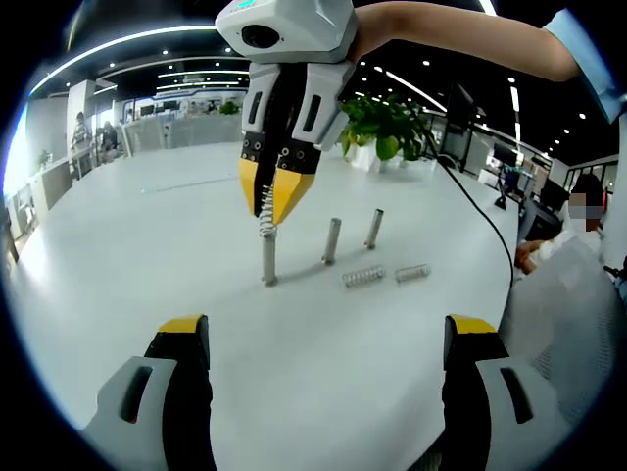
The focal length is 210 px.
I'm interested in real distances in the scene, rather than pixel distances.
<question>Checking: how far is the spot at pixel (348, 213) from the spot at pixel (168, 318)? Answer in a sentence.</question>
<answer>The estimated distance from the spot at pixel (168, 318) to the spot at pixel (348, 213) is 333 millimeters.</answer>
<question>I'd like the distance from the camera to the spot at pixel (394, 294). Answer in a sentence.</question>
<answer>In camera coordinates, the spot at pixel (394, 294) has a depth of 220 millimeters.</answer>
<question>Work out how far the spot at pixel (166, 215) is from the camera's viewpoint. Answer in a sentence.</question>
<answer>The spot at pixel (166, 215) is at a depth of 291 millimeters.</answer>
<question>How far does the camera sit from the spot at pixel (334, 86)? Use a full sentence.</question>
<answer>The distance between the camera and the spot at pixel (334, 86) comes out to 107 millimeters.</answer>
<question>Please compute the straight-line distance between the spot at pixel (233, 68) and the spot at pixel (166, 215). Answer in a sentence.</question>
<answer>Taking depth into account, the spot at pixel (233, 68) and the spot at pixel (166, 215) are 5996 millimeters apart.</answer>
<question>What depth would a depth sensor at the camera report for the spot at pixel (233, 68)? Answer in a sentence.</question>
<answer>Seen from the camera, the spot at pixel (233, 68) lies at a depth of 3942 millimeters.</answer>
